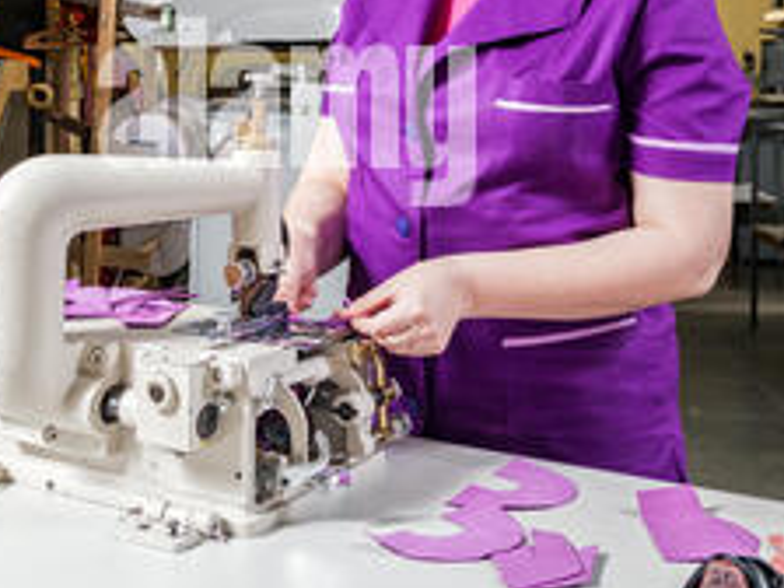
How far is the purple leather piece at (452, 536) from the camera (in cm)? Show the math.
Opposite edges: (374, 541), (523, 530)
Real size ≈ 11.8 cm
Apparent size = sqrt((523 - 374)^2 + (541 - 530)^2) = 149 px
Focal length ≈ 1140 px
Distance = focal length * real size / apparent size = 1140 * 11.8 / 149 = 90.3 cm
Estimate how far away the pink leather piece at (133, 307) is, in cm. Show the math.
Opposite edges: (63, 294), (186, 309)
Real size ≈ 12.8 cm
Apparent size = sqrt((186 - 63)^2 + (309 - 294)^2) = 124 px
Distance = focal length * real size / apparent size = 1140 * 12.8 / 124 = 117.7 cm
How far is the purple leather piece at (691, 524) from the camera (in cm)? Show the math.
Opposite edges: (653, 543), (758, 535)
Real size ≈ 8.4 cm
Apparent size = sqrt((758 - 653)^2 + (543 - 535)^2) = 105 px
Distance = focal length * real size / apparent size = 1140 * 8.4 / 105 = 91.2 cm
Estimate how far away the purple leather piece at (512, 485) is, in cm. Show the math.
Opposite edges: (453, 496), (578, 495)
Real size ≈ 11.1 cm
Apparent size = sqrt((578 - 453)^2 + (496 - 495)^2) = 125 px
Distance = focal length * real size / apparent size = 1140 * 11.1 / 125 = 101.2 cm
